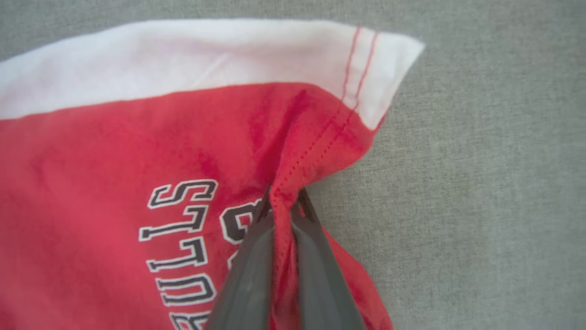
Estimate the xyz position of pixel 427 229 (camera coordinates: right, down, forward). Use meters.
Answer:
(0.063, 0.022, 0.104)

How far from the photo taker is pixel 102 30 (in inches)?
3.99

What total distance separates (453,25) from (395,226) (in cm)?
9.4

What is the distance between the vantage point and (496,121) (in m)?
0.10

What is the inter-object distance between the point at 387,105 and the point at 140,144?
0.11 m

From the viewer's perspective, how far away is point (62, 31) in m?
0.10

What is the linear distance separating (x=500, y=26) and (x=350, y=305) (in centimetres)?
13.5

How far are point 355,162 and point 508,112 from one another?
7.4 cm

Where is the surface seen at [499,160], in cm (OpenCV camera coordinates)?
(9.5, -1.0, 10.0)

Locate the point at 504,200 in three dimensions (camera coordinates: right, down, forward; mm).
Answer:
(99, 9, 102)

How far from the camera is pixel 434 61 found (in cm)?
9.7

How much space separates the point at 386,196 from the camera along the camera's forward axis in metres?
0.10

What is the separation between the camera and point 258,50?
99mm

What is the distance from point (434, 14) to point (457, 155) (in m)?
0.06

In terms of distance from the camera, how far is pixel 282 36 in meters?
0.10

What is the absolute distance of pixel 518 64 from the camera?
0.10m

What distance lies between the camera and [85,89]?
100mm

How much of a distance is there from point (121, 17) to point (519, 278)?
23.3cm
